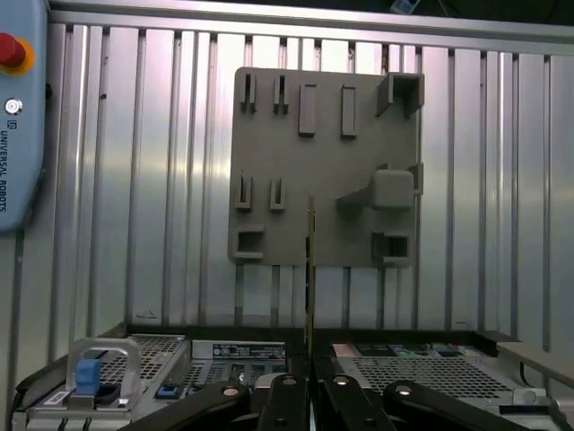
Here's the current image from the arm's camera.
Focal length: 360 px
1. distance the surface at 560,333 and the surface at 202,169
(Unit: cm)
Best guess: 45.2 cm.
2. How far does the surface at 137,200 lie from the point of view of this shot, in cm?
38.8 cm from the camera.
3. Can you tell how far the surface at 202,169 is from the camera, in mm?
Roughly 394 mm from the viewpoint.
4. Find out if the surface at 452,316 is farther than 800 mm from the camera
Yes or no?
no
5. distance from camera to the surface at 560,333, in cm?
I'd say 40.7 cm.
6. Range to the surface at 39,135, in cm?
Its depth is about 34.9 cm.
